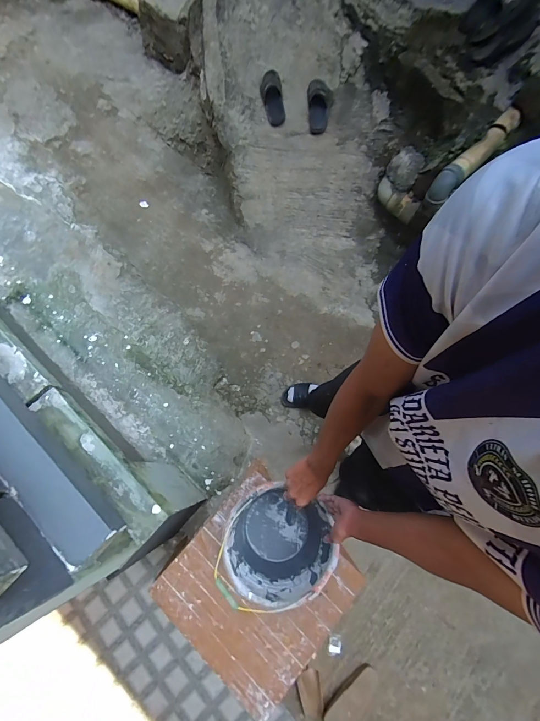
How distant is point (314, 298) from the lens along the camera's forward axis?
5.708ft

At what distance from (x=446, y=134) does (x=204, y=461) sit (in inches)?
75.09

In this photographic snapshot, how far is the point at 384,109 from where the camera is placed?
166.8 cm

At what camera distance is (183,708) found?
46.51 inches

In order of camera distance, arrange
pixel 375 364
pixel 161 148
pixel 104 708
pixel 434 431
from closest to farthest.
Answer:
1. pixel 434 431
2. pixel 375 364
3. pixel 104 708
4. pixel 161 148

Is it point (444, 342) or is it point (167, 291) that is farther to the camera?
point (167, 291)

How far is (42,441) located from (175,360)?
92.3cm

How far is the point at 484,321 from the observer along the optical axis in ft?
0.762

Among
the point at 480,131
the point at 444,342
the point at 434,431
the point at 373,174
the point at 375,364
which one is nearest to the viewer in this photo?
the point at 444,342

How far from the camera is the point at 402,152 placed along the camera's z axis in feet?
5.405

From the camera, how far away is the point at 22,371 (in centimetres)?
101.3

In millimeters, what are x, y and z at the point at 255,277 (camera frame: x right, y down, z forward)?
(-79, -453, 1739)

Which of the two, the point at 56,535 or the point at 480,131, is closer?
the point at 56,535

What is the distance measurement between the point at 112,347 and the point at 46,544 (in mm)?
1154

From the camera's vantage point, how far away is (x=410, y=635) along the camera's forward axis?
1.259 metres

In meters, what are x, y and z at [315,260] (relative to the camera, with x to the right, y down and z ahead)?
(0.249, -0.549, 1.757)

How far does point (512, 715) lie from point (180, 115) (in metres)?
3.200

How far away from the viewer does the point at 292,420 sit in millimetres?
1529

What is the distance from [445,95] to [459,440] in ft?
6.109

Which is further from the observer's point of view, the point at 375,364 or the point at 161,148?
the point at 161,148

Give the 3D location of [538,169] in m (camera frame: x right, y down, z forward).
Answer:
(0.156, -0.111, 0.185)

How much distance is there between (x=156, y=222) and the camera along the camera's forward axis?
1834 millimetres

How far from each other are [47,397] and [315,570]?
928 millimetres
